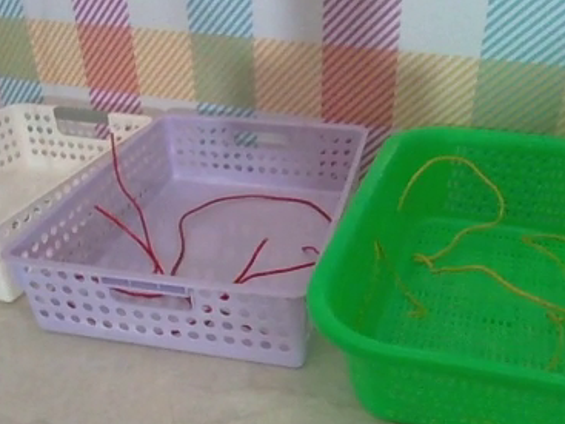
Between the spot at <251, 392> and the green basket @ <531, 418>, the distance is 0.200 metres.
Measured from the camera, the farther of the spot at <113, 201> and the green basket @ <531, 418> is the spot at <113, 201>.
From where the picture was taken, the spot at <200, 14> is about 0.753 metres away.
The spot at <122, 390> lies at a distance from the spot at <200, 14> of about 0.478 metres.
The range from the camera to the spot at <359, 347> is 0.351 metres.
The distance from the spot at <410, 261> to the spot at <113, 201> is 0.312 metres.
